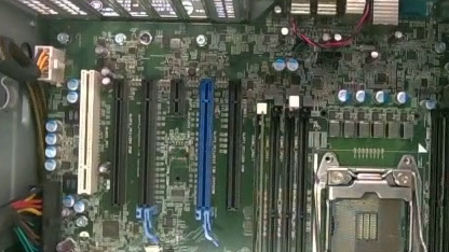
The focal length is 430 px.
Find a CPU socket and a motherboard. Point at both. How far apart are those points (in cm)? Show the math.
CPU socket: at (367, 220), depth ≈ 29.9 cm
Motherboard: at (216, 150), depth ≈ 30.3 cm
Difference across the image ≈ 11.8 cm
Depth difference = 30.3 - 29.9 = 0.4 cm
Distance = √(difference across the image² + depth difference²) = √(11.8² + 0.4²) = 11.8 cm
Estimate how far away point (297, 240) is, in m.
0.300
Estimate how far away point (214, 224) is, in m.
0.303
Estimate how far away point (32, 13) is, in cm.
29.0
